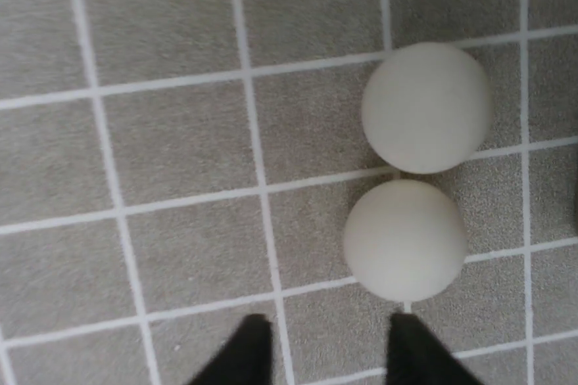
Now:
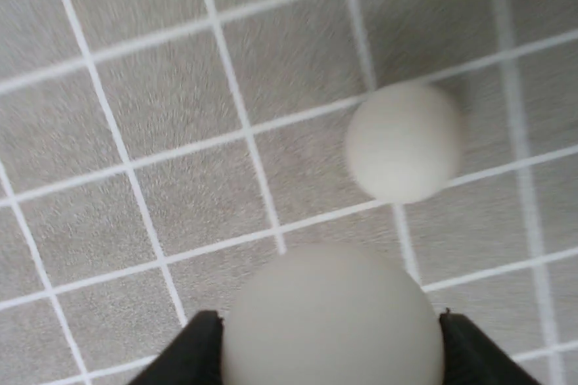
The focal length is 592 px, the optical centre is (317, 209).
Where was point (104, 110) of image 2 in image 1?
[77, 20]
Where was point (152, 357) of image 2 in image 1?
[89, 325]
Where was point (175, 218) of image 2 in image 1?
[144, 162]
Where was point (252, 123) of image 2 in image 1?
[253, 64]
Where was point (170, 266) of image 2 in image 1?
[129, 218]
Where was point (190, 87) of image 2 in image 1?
[188, 10]
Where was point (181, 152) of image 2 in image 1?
[165, 85]
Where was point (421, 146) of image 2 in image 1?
[454, 109]
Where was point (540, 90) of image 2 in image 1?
[550, 76]
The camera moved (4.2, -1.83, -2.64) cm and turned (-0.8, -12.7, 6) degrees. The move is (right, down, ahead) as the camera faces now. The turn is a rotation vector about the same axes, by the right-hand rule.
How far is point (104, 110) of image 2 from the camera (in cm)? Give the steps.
Same point in image 1: (77, 20)
Lens distortion: small
Corrected for the turn = (77, 20) rotated by (0.8, 12.7, -6) degrees = (201, 41)
Shift in x = 201 - 104 = 97 px
Pixels from centre = 201 - 317 = -116 px
Depth = (focal length * move right - pixels from centre * move ahead) / shift = (592 * 4.2 - (-116) * (-2.64)) / 97 = (2486.4 - 306.24) / 97 = 2180.16 / 97 = 22.5 cm
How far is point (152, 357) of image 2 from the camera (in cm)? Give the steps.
Same point in image 1: (89, 325)
Lens distortion: small
Corrected for the turn = (89, 325) rotated by (0.8, 12.7, -6) degrees = (242, 326)
Shift in x = 242 - 152 = 90 px
Pixels from centre = 242 - 317 = -75 px
Depth = (focal length * move right - pixels from centre * move ahead) / shift = (592 * 4.2 - (-75) * (-2.64)) / 90 = (2486.4 - 198) / 90 = 2288.4 / 90 = 25.4 cm
